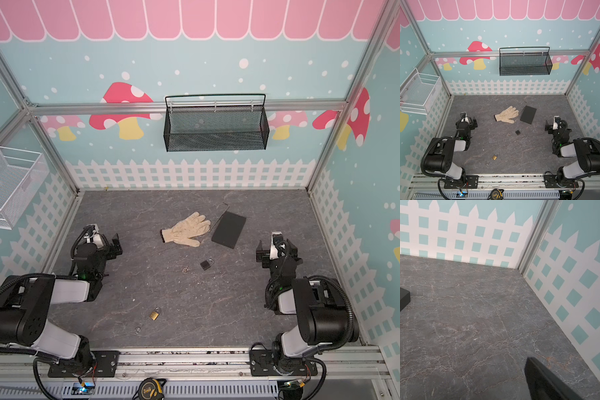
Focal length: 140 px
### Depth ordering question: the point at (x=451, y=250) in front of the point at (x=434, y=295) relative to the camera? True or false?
false

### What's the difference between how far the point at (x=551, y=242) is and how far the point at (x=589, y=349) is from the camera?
0.106 metres

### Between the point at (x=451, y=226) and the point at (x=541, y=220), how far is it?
0.279 metres

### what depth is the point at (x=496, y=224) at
0.447 metres

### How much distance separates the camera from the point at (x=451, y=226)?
0.402 metres

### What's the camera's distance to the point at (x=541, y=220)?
0.465 metres

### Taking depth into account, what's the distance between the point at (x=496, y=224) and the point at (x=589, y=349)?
0.380 metres

